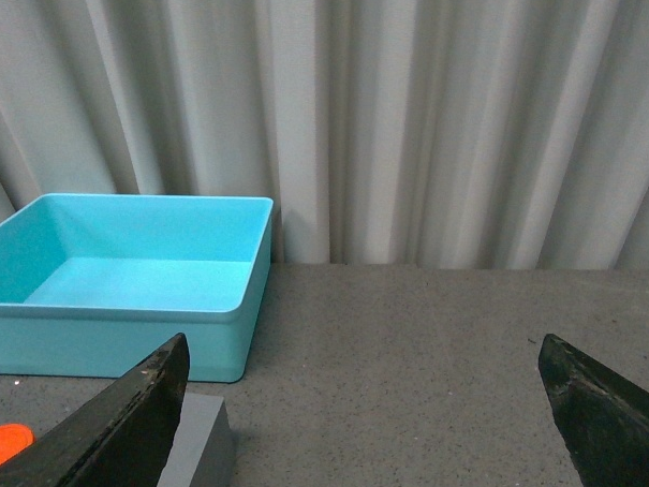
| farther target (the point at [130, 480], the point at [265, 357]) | the point at [265, 357] |
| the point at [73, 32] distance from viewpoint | 500 millimetres |
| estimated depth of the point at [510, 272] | 612 millimetres |
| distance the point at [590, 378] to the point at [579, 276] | 610 millimetres |
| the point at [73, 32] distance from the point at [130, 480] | 580 millimetres |
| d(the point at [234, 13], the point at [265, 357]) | 390 millimetres |
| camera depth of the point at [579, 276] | 606 millimetres |
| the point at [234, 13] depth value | 488 millimetres |
